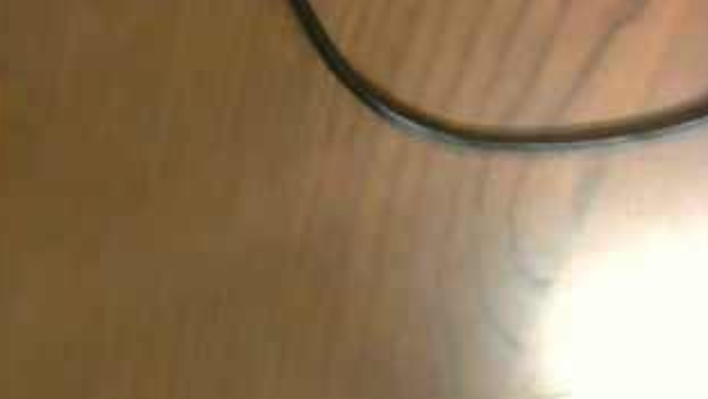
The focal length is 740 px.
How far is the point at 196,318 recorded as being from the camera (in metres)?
0.239

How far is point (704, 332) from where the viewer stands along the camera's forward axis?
23.0 centimetres

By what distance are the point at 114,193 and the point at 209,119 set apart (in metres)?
0.040

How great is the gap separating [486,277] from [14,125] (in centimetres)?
15.4

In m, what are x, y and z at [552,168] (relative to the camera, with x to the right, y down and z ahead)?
(0.056, -0.008, 0.219)

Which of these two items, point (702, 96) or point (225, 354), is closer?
point (702, 96)

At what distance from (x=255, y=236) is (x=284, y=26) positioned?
0.064 m

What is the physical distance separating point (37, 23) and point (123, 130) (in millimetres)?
40

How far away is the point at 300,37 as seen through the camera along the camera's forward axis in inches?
8.34

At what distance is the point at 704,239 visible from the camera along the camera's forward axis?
0.728 feet

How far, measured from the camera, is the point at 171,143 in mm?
222

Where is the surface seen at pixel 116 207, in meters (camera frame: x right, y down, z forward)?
(-0.076, 0.002, 0.229)

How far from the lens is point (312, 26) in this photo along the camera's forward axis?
21.0 centimetres

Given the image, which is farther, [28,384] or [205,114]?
[28,384]

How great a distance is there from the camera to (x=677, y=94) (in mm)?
212

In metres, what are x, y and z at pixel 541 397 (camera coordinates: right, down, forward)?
(0.060, 0.064, 0.240)

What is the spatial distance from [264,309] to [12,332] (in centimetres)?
9.1

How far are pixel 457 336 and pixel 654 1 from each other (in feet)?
0.360

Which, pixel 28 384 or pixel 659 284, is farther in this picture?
pixel 28 384

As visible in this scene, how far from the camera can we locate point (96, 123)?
0.221m

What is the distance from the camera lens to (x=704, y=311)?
228 mm
